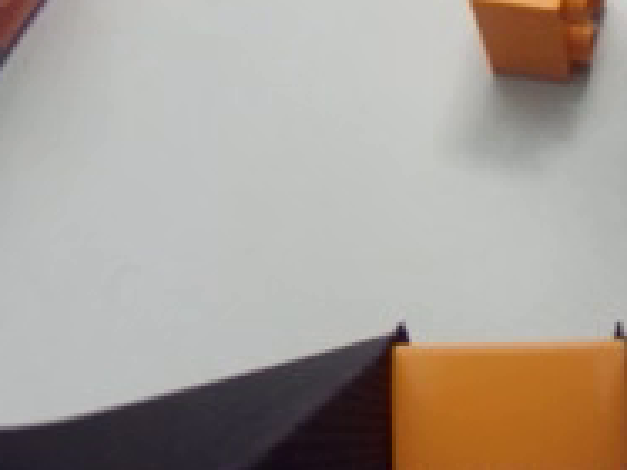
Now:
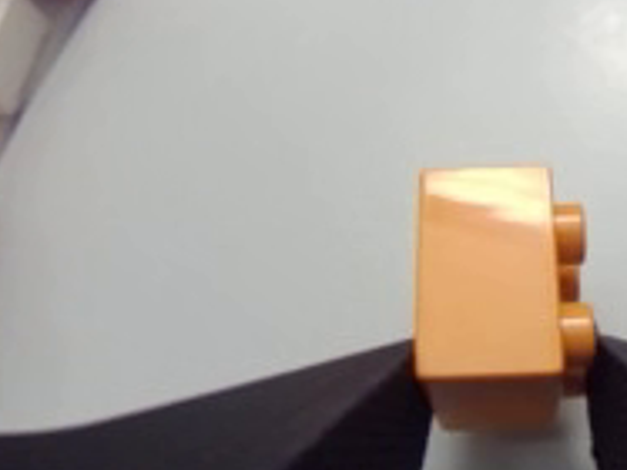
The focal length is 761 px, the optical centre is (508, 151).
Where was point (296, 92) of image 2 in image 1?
out of view
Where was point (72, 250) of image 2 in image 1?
[132, 19]
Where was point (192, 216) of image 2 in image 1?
[229, 2]
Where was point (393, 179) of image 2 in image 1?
out of view
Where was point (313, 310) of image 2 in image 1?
[301, 79]
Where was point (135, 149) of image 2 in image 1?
out of view
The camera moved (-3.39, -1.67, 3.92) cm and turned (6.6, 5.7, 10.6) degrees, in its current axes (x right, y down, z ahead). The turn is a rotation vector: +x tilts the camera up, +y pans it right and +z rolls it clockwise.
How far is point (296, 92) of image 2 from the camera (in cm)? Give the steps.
Match in image 1: out of view, so can't triangulate
Depth ≈ 17.1 cm
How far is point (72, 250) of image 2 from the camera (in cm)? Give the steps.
Match in image 1: (132, 19)
Lens distortion: too large to triangulate
Depth ≈ 16.0 cm
